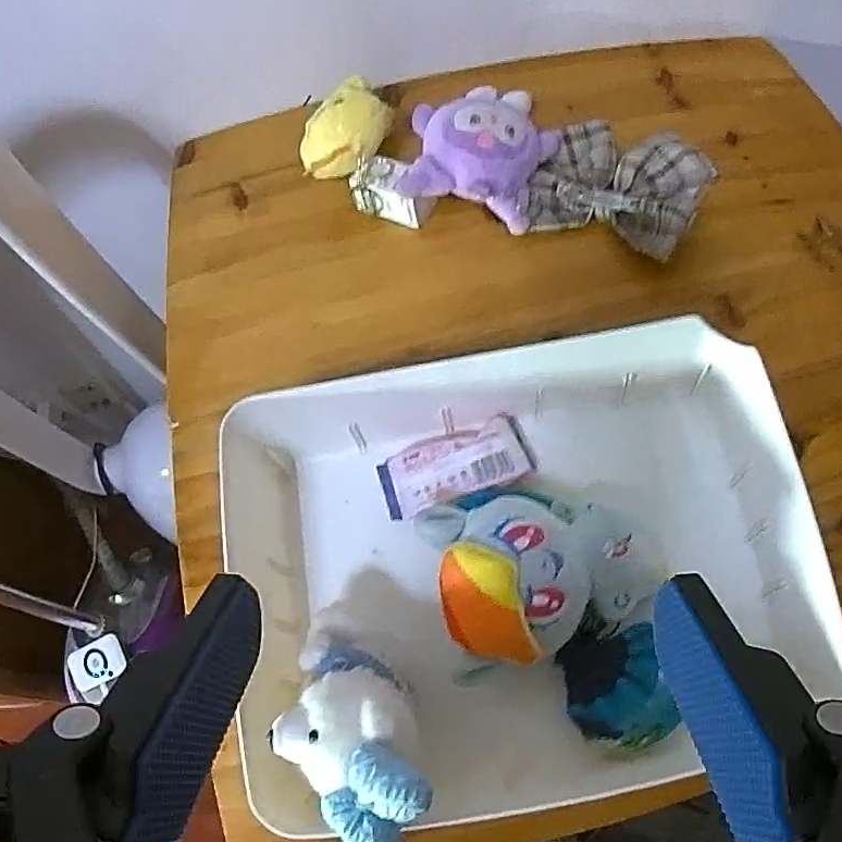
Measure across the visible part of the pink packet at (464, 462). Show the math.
Real size ≈ 9.5 cm
Opposite edges: (382, 490), (524, 442)
Size in the image = sqrt((524 - 382)^2 + (490 - 442)^2) = 150 px
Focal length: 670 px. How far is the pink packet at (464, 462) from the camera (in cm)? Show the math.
Distance = focal length * real size / size in the image = 670 * 9.5 / 150 = 42.4 cm
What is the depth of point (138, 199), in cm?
64.2
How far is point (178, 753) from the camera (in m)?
0.08
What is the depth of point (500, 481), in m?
0.41
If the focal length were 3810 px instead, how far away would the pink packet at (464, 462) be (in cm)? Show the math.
Distance = focal length * real size / size in the image = 3810 * 9.5 / 150 = 241.3 cm
